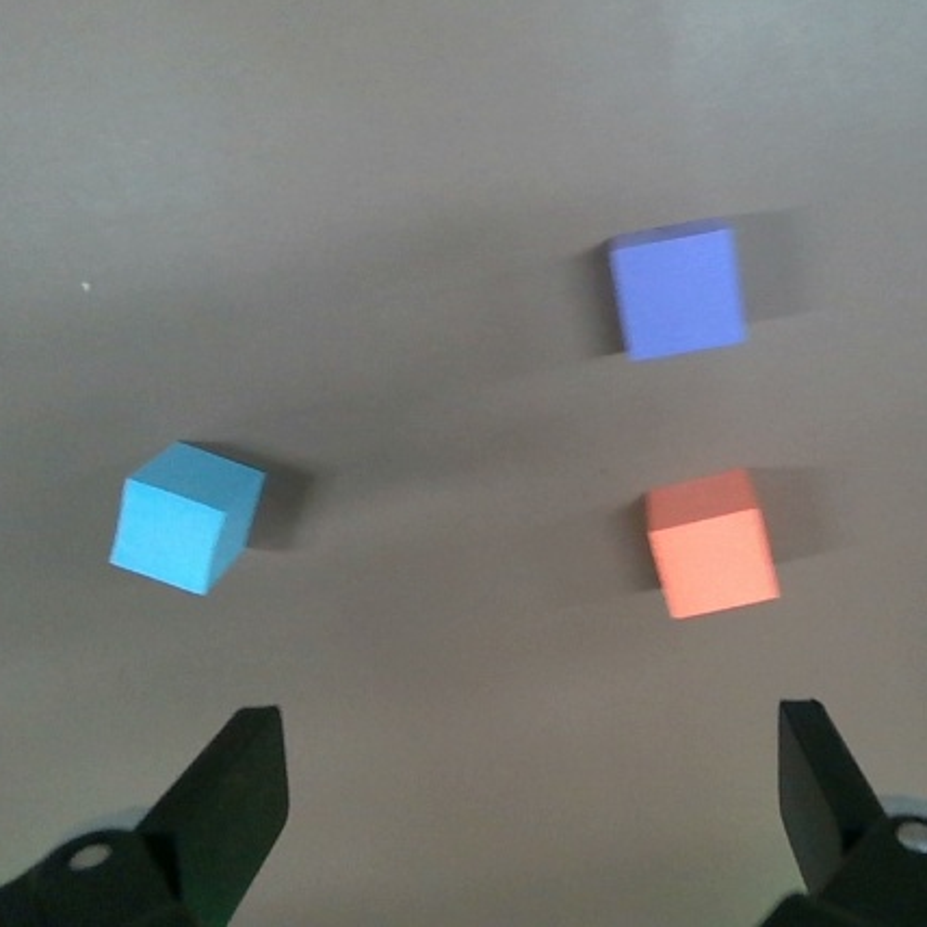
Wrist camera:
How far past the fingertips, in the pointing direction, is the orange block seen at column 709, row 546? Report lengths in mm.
311 millimetres.
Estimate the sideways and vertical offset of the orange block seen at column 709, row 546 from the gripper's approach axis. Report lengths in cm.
8.3 centimetres to the right and 5.5 centimetres down.
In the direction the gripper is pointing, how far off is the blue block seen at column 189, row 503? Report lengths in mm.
324 millimetres.
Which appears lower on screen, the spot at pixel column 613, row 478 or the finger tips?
The finger tips.
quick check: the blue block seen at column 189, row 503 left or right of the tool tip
Left.
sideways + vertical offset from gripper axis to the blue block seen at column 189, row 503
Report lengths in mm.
219 millimetres to the left and 32 millimetres down.
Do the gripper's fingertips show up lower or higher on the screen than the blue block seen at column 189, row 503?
Lower.
